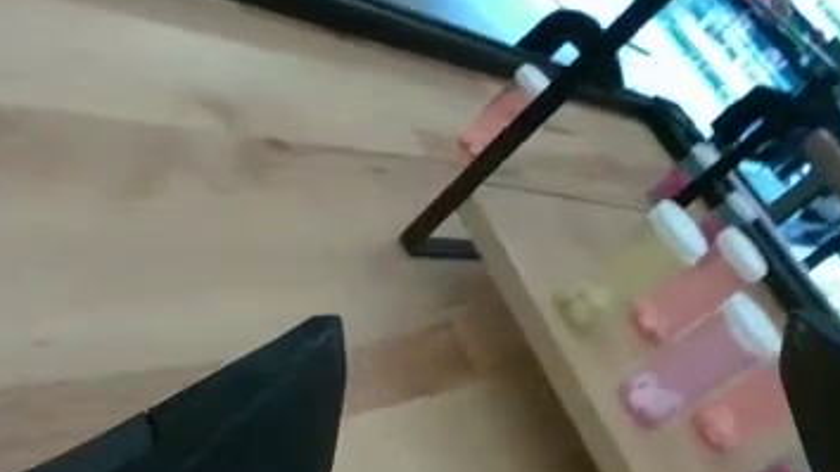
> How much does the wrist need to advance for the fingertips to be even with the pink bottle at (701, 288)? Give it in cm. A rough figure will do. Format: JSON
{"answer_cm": 22}
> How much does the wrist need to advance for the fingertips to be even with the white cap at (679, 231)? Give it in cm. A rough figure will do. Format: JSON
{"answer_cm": 18}
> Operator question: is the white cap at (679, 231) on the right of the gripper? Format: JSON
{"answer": true}
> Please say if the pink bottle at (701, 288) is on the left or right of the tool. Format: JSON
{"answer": "right"}
